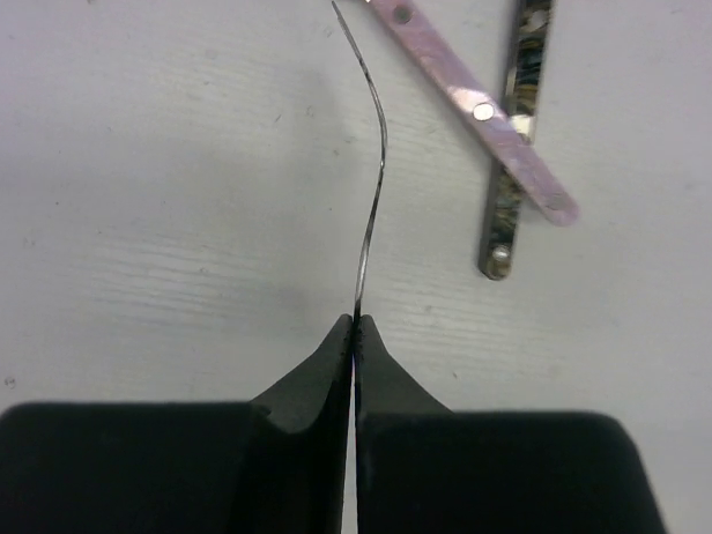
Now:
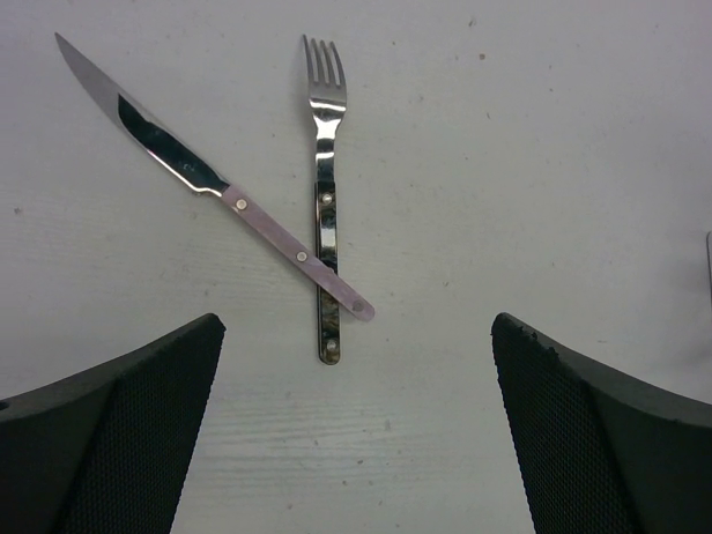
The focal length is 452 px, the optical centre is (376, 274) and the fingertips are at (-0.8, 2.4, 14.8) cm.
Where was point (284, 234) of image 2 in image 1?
[461, 70]
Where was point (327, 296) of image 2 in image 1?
[508, 180]
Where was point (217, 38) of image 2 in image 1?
out of view
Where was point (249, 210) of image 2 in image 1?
[411, 26]
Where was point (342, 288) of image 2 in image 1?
[536, 171]
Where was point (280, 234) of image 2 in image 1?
[453, 69]
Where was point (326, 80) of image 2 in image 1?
out of view
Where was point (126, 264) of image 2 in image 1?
[228, 96]
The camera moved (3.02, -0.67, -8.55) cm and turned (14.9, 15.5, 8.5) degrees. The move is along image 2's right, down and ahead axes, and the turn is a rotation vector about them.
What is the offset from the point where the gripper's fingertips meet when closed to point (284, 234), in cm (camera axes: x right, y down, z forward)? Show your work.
Same point in image 1: (461, 70)
Lens distortion: small
Corrected for the turn = (461, 70) rotated by (-14.9, -15.5, -8.5) degrees = (315, 200)
Shift in y = 200 - 234 = -34 px
Pixels from centre = 200 - 274 = -74 px
Depth = (focal length · move down - pixels from centre · move ahead) / shift = (452 · (-0.67) - (-74) · (-8.55)) / (-34) = (-302.84 - 632.7) / (-34) = -935.54 / (-34) = 27.5 cm
Right of the camera = (x - centre x) · depth / focal length = (284 - 376) · 27.5 / 452 = -5.6 cm
Down from the camera = (y - centre y) · depth / focal length = (234 - 274) · 27.5 / 452 = -2.4 cm
From the fingertips = (right, down, depth) - fingertips = (-5.6, -2.4, 27.5) - (-0.8, 2.4, 14.8) = (-4.8, -4.8, 12.7) cm
Between the fingers? no
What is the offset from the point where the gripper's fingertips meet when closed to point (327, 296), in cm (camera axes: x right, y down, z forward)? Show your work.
Same point in image 1: (508, 180)
Lens distortion: small
Corrected for the turn = (508, 180) rotated by (-14.9, -15.5, -8.5) degrees = (375, 292)
Shift in x = 375 - 327 = 48 px
Pixels from centre = 375 - 376 = -1 px
Depth = (focal length · move right - pixels from centre · move ahead) / shift = (452 · 3.02 - (-1) · (-8.55)) / 48 = (1365.04 - 8.55) / 48 = 1356.49 / 48 = 28.3 cm
Right of the camera = (x - centre x) · depth / focal length = (327 - 376) · 28.3 / 452 = -3.1 cm
Down from the camera = (y - centre y) · depth / focal length = (296 - 274) · 28.3 / 452 = 1.4 cm
From the fingertips = (right, down, depth) - fingertips = (-3.1, 1.4, 28.3) - (-0.8, 2.4, 14.8) = (-2.3, -1.0, 13.5) cm
Between the fingers? no
